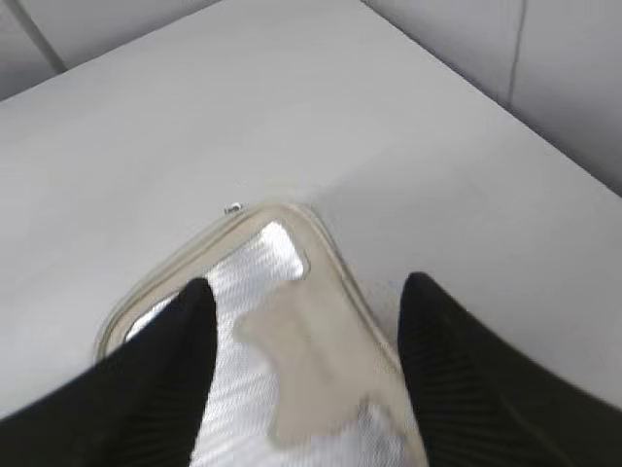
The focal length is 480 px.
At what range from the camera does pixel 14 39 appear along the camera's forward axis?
0.637 meters

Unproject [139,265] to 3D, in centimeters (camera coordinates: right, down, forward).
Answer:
(-16.9, 4.8, 46.5)

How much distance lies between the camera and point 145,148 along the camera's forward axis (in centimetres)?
56.3

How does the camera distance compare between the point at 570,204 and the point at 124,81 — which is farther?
the point at 124,81

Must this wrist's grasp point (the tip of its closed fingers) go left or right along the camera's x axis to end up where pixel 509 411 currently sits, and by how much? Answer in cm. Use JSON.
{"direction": "right", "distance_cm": 2.8}

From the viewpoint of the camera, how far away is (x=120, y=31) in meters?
0.696

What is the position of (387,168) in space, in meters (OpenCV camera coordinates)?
(0.072, -0.046, 0.462)

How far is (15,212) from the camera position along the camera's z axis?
552mm

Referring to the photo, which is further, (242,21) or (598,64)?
(242,21)

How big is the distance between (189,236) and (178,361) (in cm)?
39.1

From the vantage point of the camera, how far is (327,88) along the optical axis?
0.550m

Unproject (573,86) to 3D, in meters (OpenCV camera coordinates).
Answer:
(0.237, -0.118, 0.437)

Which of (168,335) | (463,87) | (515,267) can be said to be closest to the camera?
(168,335)

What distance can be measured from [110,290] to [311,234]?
20.1 centimetres

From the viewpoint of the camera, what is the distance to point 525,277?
1.240 ft

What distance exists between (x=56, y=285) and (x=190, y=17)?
1.451 ft

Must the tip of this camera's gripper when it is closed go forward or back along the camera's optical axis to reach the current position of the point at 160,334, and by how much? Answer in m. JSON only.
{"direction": "back", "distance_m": 0.032}

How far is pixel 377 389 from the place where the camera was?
0.340 metres

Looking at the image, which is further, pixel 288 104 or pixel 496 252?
pixel 288 104

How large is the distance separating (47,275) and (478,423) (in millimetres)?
511

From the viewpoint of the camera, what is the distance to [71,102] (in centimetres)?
65.2

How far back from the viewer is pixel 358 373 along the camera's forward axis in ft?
1.147

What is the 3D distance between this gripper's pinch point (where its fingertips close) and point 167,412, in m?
0.045

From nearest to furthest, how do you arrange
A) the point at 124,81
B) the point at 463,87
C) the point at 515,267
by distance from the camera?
1. the point at 515,267
2. the point at 463,87
3. the point at 124,81

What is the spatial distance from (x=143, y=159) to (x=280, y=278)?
9.80 inches

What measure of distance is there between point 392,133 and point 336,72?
0.126m

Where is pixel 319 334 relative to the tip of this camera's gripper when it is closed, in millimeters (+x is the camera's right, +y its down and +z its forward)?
(6, 67, 253)
